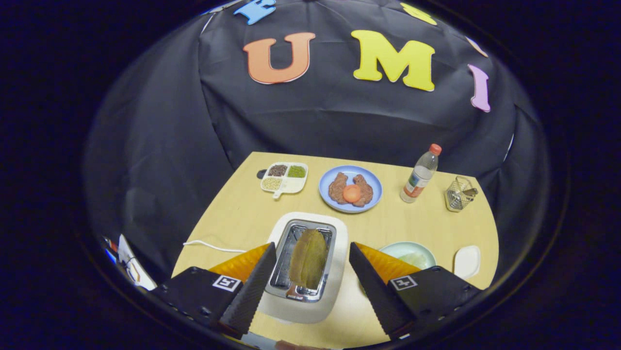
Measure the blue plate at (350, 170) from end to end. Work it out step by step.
Real size ≈ 21.3 cm
Edge pixels: (318, 189), (382, 189)
Size in the image = 382 − 318 = 64 px
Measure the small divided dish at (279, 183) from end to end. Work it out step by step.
Real size ≈ 15.6 cm
Edge pixels: (261, 180), (305, 180)
Size in the image = 305 − 261 = 44 px
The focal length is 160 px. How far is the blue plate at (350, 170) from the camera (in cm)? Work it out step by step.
Distance from the camera = focal length × real size / size in the image = 160 × 21.3 / 64 = 53.2 cm
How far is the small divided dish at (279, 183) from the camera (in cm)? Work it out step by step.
Distance from the camera = focal length × real size / size in the image = 160 × 15.6 / 44 = 56.7 cm
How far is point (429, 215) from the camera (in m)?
0.406
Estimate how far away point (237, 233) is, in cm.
38.5
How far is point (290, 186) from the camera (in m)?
0.509
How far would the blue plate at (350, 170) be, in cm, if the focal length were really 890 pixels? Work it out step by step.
Distance from the camera = focal length × real size / size in the image = 890 × 21.3 / 64 = 296.2 cm
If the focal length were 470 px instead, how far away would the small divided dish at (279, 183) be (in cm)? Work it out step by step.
Distance from the camera = focal length × real size / size in the image = 470 × 15.6 / 44 = 166.6 cm
